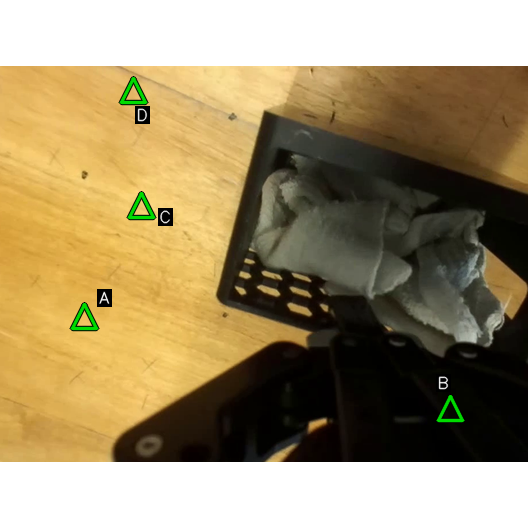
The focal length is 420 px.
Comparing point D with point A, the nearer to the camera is point D.
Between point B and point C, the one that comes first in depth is point B.
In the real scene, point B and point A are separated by 12 inches, point to point.
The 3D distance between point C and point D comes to 3 inches.
